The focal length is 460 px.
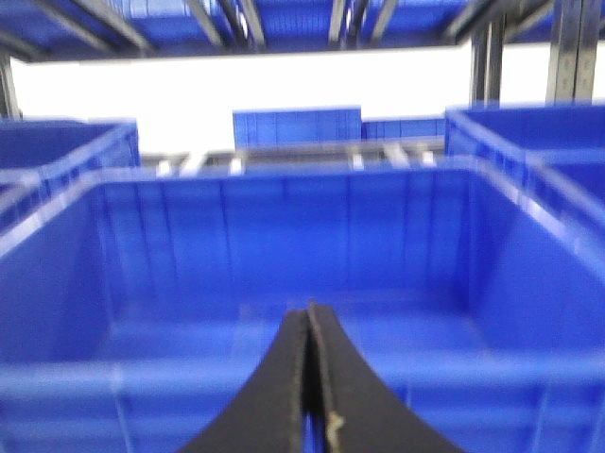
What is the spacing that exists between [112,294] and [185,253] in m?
0.094

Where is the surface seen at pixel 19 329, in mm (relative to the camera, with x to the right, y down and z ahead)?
(-215, 88, 360)

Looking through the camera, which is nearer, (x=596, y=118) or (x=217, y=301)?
(x=217, y=301)

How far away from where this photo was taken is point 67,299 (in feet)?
1.424

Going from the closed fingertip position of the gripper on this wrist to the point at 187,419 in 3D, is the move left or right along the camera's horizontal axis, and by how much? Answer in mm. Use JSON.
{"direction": "left", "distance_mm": 58}

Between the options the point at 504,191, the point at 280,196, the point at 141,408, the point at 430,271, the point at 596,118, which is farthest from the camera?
the point at 596,118

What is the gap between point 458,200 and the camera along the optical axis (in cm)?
51.5

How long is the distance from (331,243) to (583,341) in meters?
0.277

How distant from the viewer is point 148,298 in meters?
0.560

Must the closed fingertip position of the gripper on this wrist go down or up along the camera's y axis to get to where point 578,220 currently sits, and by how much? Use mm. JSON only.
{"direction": "up", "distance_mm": 28}

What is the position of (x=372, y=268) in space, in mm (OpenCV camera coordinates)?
(86, 62, 546)

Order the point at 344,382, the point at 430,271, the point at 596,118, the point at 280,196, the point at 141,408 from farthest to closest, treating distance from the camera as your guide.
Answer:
1. the point at 596,118
2. the point at 430,271
3. the point at 280,196
4. the point at 141,408
5. the point at 344,382

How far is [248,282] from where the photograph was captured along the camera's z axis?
0.553 m

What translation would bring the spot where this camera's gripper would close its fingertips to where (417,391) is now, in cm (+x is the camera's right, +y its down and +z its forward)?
(5.3, 5.2, 10.7)

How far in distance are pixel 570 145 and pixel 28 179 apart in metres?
0.837

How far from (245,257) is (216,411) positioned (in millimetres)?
315

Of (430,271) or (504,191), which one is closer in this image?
(504,191)

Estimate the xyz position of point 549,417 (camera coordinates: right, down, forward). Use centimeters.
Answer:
(12.2, 9.9, 23.0)

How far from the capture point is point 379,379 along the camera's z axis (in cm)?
8.1

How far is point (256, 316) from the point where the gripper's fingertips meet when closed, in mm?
436

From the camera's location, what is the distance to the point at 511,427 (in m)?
0.234

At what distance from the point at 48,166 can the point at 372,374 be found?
0.899 m

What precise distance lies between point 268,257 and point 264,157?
683mm

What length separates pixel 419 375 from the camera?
0.215 metres

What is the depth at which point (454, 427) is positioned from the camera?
9.20 inches

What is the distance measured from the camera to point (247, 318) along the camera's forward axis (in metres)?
0.538
